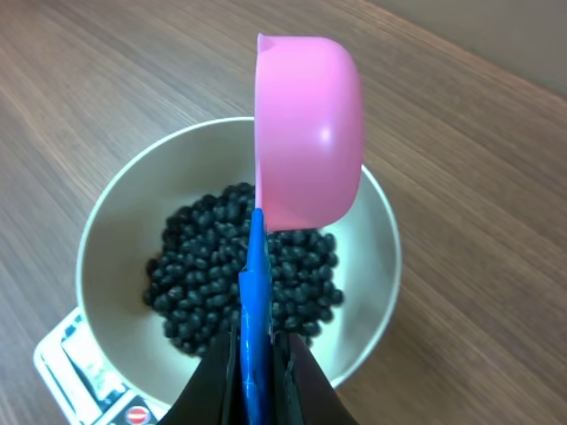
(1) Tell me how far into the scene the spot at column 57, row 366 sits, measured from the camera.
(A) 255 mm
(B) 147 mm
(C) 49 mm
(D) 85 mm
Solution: (A) 255 mm
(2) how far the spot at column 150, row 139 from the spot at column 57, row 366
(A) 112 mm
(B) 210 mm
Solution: (B) 210 mm
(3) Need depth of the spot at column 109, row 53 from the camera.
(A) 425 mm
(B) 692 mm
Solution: (A) 425 mm
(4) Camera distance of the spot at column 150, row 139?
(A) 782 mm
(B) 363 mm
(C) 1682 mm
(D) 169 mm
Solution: (B) 363 mm
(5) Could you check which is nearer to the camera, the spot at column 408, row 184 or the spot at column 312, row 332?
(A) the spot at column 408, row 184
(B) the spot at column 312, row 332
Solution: (B) the spot at column 312, row 332
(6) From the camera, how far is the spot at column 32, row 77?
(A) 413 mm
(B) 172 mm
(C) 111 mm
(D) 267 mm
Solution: (A) 413 mm
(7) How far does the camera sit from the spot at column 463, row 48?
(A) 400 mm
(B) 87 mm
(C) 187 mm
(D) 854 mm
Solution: (A) 400 mm
